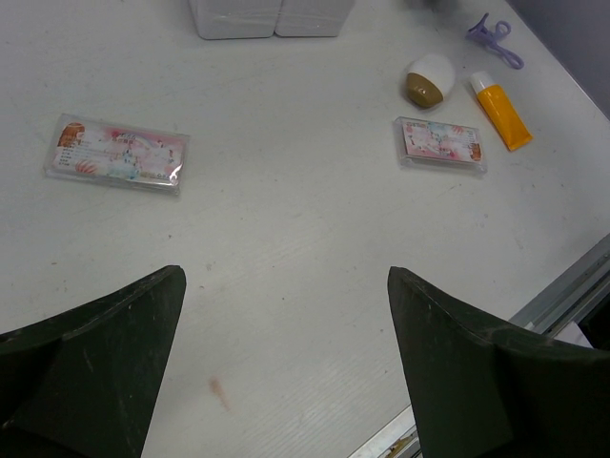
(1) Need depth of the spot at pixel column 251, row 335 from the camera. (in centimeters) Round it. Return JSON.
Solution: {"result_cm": 33}
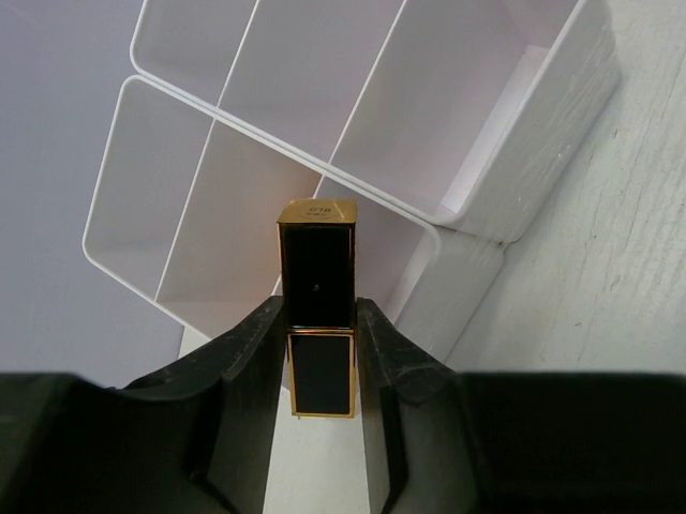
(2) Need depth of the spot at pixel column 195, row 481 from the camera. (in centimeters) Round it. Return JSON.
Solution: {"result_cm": 7}
